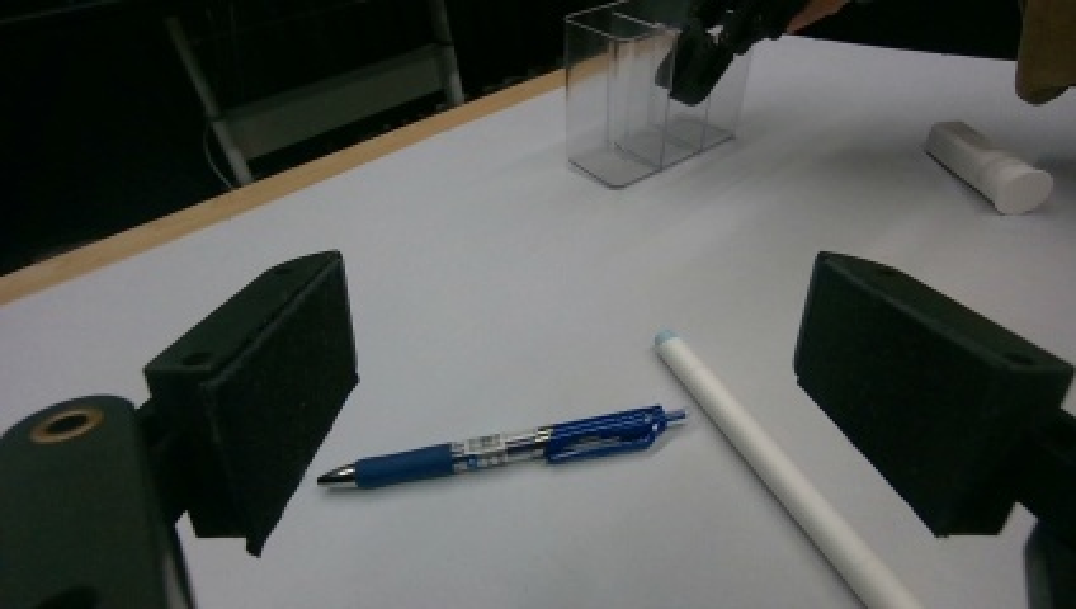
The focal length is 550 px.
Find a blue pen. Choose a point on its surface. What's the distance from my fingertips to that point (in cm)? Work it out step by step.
Where the fingertips would meet: pixel (587, 314), depth: about 11.2 cm
Blue pen: pixel (508, 447), depth: about 22.0 cm
Ahead = object depth - fingertip depth = 22.0 - 11.2 = 10.8 cm
Right of the fingertips: about -2.2 cm
Down from the fingertips: about 5.5 cm
Distance = sqrt(ahead^2 + right^2 + down^2) = sqrt(10.8^2 + (-2.2)^2 + 5.5^2) = 12.3 cm
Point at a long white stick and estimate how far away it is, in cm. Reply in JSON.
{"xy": [775, 468], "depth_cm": 19.6}
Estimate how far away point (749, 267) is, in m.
0.304
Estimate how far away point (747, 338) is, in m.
0.262
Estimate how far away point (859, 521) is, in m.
0.188
